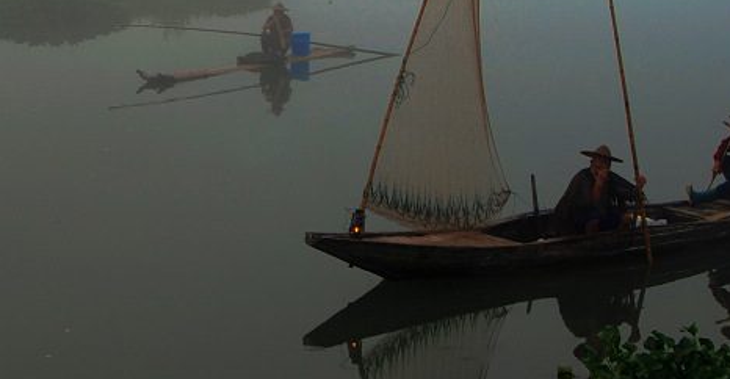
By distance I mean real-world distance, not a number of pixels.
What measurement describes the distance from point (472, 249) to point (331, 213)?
351 cm

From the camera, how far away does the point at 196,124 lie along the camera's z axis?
18800 mm

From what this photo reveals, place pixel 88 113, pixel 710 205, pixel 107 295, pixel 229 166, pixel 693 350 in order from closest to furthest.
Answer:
1. pixel 693 350
2. pixel 107 295
3. pixel 710 205
4. pixel 229 166
5. pixel 88 113

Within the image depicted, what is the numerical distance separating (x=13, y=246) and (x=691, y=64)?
21.9m

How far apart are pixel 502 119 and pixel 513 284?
9726mm

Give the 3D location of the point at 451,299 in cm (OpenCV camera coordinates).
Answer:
(83, 105, 998)

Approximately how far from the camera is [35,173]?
14663 millimetres

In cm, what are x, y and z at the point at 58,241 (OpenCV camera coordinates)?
(-347, 59, 1158)

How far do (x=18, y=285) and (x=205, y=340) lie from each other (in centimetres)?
241

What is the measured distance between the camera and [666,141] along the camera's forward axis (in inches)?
678

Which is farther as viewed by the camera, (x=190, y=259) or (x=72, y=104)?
(x=72, y=104)

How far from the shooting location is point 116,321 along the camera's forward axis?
932 cm

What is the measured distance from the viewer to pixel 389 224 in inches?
508

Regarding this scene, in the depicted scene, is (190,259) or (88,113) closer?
(190,259)

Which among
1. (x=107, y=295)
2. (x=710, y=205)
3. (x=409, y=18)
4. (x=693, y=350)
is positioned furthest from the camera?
(x=409, y=18)

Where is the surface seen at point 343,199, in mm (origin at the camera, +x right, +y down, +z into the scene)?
(-287, 130, 13767)

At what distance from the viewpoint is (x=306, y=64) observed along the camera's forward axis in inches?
1063

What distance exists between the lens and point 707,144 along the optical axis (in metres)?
17.0

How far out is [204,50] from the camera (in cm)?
3172

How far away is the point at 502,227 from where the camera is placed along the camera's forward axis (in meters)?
11.1

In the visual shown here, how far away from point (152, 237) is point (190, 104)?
9385 millimetres

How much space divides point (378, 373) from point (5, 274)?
4265 millimetres
